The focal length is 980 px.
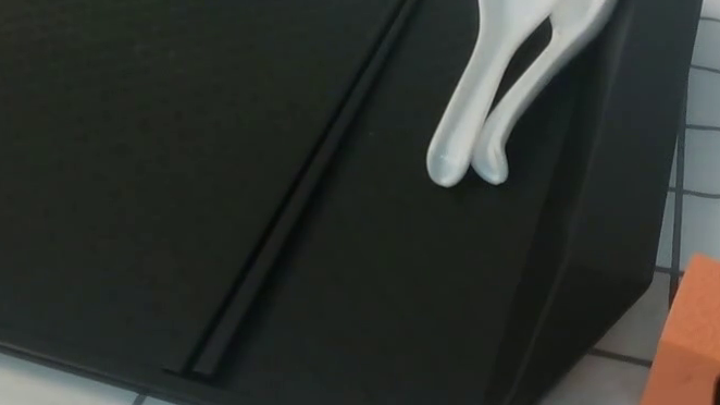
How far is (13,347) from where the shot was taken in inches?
11.14

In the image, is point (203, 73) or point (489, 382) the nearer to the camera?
point (489, 382)

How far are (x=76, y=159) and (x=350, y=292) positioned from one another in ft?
0.379

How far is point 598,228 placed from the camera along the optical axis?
268mm

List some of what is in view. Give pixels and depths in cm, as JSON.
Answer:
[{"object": "tray", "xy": [26, 70], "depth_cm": 38.9}]

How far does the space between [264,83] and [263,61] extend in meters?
0.015

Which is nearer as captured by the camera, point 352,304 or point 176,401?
point 176,401

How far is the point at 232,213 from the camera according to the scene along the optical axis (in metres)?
0.328

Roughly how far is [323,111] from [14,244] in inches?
4.54

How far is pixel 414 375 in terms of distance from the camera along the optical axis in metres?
0.278

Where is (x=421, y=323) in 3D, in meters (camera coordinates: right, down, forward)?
(0.018, 0.036, 0.291)

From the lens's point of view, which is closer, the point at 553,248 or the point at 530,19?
the point at 553,248

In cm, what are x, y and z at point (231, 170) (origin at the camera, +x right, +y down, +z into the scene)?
(-4.4, -1.1, 34.4)

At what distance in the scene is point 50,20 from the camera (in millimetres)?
415

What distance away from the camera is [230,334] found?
292mm

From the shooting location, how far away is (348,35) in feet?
1.315

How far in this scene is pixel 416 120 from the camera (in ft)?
1.185

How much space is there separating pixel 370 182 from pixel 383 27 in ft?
0.304
